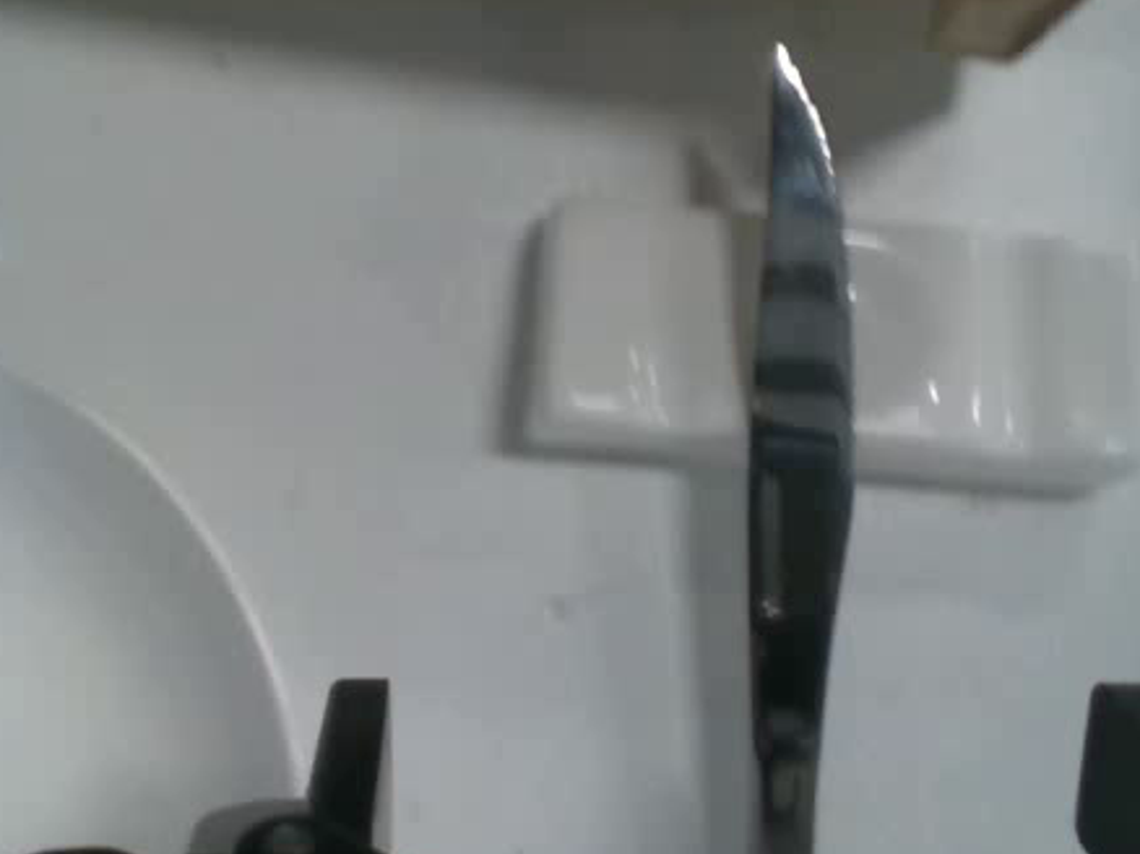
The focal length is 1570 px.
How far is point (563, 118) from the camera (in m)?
0.282
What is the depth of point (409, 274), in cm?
27.7
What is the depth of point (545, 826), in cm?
26.3
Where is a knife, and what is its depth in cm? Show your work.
Position in the image: (800, 493)
Endpoints: (750, 510), (849, 510)
Apparent size = 849 - 750 = 99 px
Actual size ~ 1.6 cm
Distance from the camera = focal length * actual size / apparent size = 1570 * 1.6 / 99 = 25.4 cm
